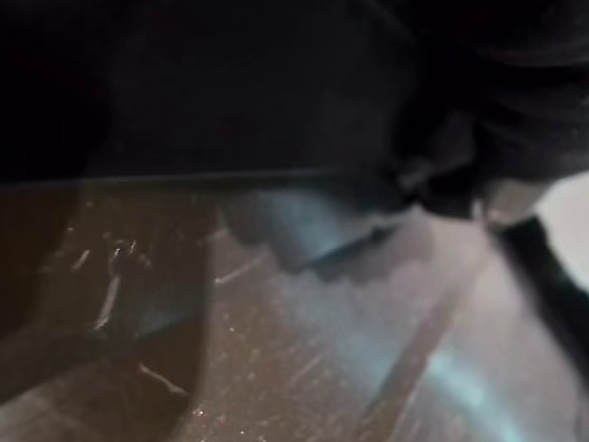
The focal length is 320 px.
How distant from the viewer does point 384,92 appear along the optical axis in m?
0.067

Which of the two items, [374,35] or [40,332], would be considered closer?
[40,332]

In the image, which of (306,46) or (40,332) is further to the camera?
(306,46)

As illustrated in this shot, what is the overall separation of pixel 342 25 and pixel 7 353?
0.223 ft

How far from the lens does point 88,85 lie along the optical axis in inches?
1.82

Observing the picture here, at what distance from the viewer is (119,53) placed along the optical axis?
47 millimetres

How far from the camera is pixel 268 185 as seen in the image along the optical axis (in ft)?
0.226

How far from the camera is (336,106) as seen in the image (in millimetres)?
68

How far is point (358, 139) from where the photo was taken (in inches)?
2.95

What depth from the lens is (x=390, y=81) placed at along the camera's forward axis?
65 millimetres

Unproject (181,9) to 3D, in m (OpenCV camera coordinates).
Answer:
(-0.017, -0.031, 0.049)

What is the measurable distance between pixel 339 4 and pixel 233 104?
0.080 feet

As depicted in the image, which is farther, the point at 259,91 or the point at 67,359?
the point at 259,91

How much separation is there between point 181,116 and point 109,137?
0.012m

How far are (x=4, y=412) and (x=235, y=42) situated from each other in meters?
0.059

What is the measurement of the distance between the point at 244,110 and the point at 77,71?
25mm

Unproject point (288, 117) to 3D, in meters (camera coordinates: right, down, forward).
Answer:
(-0.001, -0.021, 0.065)

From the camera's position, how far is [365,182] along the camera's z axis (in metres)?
0.084

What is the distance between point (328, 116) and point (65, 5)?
4.5 cm

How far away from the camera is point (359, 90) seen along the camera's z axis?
0.066 m

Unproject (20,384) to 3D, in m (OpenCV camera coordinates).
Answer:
(-0.031, 0.019, 0.035)
